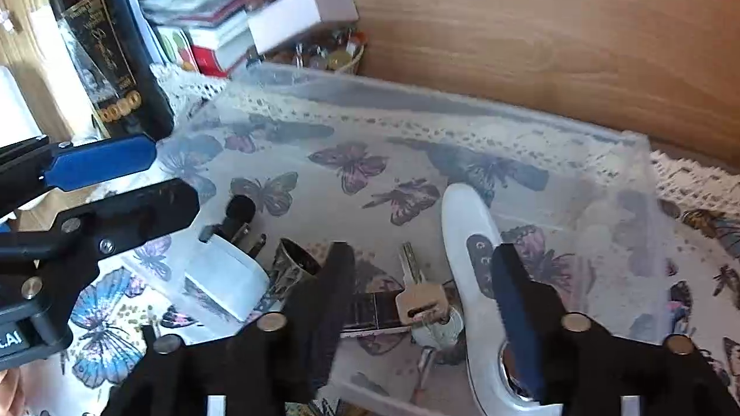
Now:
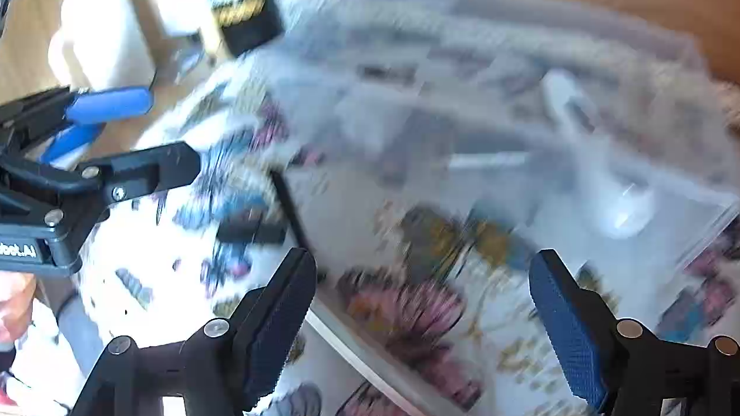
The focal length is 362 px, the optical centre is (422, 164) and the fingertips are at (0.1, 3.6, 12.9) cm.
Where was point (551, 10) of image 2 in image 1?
[459, 102]
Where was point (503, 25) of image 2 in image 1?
[402, 112]
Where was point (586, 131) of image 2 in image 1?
[484, 290]
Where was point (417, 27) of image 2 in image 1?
[301, 120]
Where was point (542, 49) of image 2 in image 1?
[450, 137]
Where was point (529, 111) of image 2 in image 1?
[427, 236]
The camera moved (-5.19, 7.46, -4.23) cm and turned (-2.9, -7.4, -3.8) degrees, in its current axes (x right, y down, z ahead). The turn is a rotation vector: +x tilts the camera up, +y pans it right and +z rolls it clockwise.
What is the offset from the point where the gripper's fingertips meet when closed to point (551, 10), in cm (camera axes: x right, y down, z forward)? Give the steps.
Same point in image 1: (459, 102)
Lens distortion: too large to triangulate
Estimated depth ≈ 25.1 cm
Right of the camera ≈ 10.0 cm
Down from the camera ≈ -12.1 cm
From the fingertips = (right, down, depth) − fingertips = (10.0, -12.1, 25.1) − (0.1, 3.6, 12.9) = (9.9, -15.7, 12.2) cm
Between the fingers? no
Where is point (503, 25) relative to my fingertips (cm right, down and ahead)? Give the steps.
Same point in image 1: (402, 112)
Lens distortion: too large to triangulate
Estimated depth ≈ 31.0 cm
Right of the camera ≈ 7.5 cm
Down from the camera ≈ -12.8 cm
From the fingertips = (right, down, depth) − fingertips = (7.5, -12.8, 31.0) − (0.1, 3.6, 12.9) = (7.4, -16.4, 18.1) cm
Between the fingers? no
